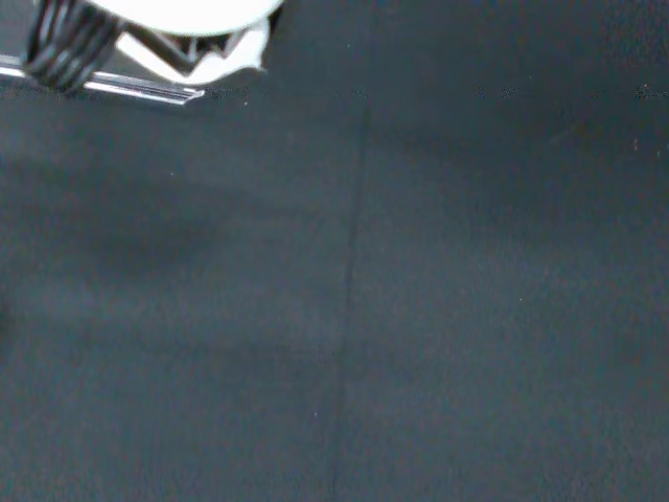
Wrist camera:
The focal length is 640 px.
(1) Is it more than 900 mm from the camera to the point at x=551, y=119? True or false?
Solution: false
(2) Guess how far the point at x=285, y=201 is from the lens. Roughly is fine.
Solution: 348 mm
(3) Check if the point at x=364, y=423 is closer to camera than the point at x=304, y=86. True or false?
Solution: true
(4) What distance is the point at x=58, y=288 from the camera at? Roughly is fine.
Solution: 304 mm
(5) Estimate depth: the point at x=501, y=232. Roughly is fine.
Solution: 360 mm
